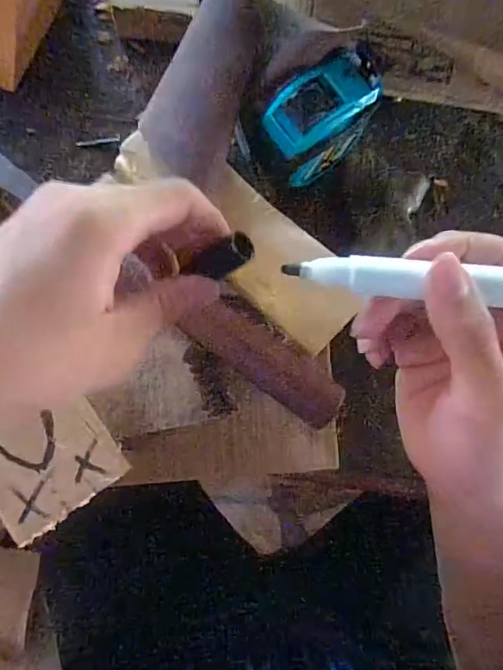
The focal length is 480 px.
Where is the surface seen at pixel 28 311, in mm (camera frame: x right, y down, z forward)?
(-73, -8, 159)

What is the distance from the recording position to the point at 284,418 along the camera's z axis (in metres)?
0.316

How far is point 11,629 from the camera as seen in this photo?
0.906 m

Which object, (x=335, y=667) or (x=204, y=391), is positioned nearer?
(x=204, y=391)

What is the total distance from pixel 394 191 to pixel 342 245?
0.049m

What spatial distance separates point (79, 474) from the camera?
24.3 centimetres

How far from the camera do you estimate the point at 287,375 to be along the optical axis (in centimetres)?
29.4

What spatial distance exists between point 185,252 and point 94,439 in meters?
0.106

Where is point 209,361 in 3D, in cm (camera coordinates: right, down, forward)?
(-2.5, 1.6, 28.9)

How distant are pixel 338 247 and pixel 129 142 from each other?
0.155 meters

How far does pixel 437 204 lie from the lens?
1.167ft

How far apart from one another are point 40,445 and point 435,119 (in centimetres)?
34.5

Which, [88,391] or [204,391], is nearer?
[88,391]

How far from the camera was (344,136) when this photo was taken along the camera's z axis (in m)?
0.312

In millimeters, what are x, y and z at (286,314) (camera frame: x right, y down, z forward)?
(21, -12, 288)

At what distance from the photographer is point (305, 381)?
0.293 metres

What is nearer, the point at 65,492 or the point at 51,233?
the point at 51,233

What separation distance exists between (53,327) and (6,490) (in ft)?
0.403

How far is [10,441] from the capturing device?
0.786 ft

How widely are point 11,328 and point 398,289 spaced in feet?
0.461

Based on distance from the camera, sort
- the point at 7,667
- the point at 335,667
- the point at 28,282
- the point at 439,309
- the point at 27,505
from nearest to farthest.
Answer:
the point at 28,282, the point at 439,309, the point at 27,505, the point at 335,667, the point at 7,667

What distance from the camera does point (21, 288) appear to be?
15.8 centimetres

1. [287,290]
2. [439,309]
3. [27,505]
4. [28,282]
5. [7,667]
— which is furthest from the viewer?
[7,667]
